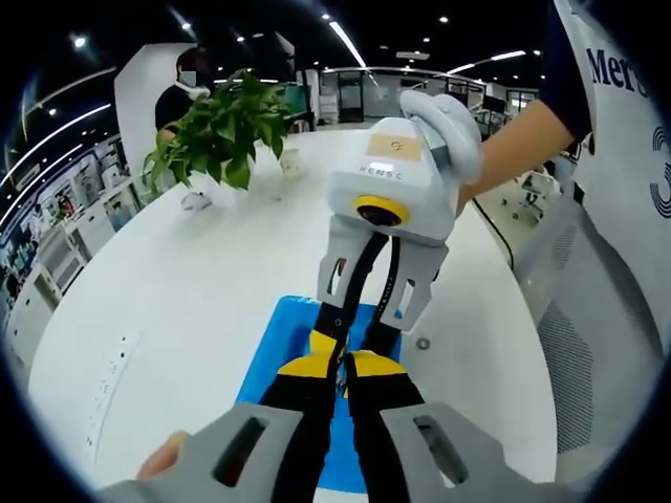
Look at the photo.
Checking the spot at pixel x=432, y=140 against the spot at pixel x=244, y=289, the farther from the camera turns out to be the spot at pixel x=244, y=289.
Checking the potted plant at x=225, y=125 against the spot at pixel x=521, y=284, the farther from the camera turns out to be the potted plant at x=225, y=125.
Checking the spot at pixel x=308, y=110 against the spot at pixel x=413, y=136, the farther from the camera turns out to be the spot at pixel x=308, y=110.
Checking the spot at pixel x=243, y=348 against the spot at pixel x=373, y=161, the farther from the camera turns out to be the spot at pixel x=243, y=348.
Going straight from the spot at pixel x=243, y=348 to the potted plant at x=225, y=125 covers 38.9 centimeters.
